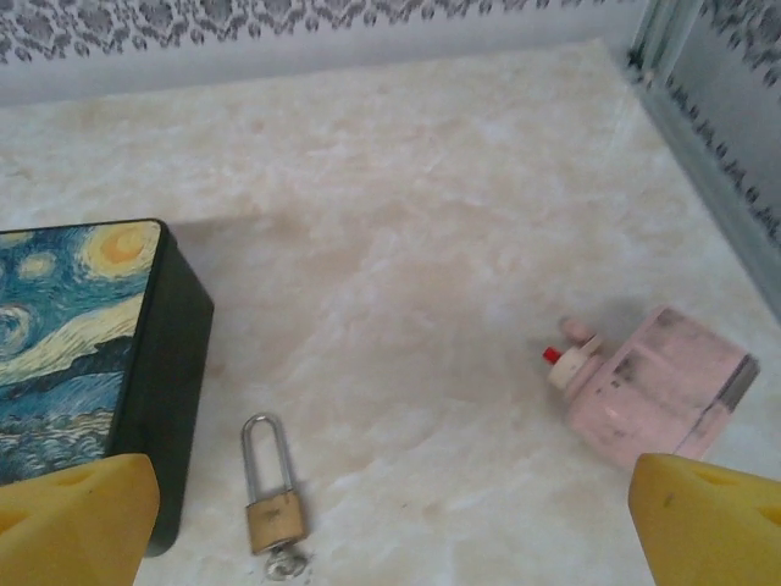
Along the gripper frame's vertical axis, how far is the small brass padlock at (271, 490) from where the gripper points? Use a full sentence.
The up/down move of the end effector in its own frame that lines it up with the small brass padlock at (271, 490) is 15.2 cm down.

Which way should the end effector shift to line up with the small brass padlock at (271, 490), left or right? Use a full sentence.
To bring the tool in line with the small brass padlock at (271, 490), nudge it left.

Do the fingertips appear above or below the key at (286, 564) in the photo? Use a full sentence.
The fingertips appear above the key at (286, 564) in the photo.

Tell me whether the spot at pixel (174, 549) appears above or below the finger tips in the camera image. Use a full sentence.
In the camera image, the spot at pixel (174, 549) is below the finger tips.

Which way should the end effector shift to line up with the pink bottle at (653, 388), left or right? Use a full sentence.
To bring the tool in line with the pink bottle at (653, 388), nudge it right.

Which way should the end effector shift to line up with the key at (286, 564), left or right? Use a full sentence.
To bring the tool in line with the key at (286, 564), nudge it left.

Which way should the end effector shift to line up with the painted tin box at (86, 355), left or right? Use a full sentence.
To bring the tool in line with the painted tin box at (86, 355), nudge it left.

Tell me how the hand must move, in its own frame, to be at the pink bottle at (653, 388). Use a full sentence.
The hand-frame displacement from the fingertips to the pink bottle at (653, 388) is 13.4 cm right, 7.5 cm down and 13.0 cm forward.

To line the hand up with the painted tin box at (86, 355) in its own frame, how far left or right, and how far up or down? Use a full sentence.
The sideways and vertical offset from the gripper's axis to the painted tin box at (86, 355) is 15.3 cm left and 5.8 cm down.

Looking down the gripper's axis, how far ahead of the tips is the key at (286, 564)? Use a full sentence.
The forward distance from the fingertips along the gripper's axis to the key at (286, 564) is 10.1 cm.

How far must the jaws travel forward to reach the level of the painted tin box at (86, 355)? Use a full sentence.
The gripper's remaining advance to be level with the painted tin box at (86, 355) is 13.5 cm.

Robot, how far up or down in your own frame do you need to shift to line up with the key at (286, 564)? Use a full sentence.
The up/down move of the end effector in its own frame that lines it up with the key at (286, 564) is 17.0 cm down.

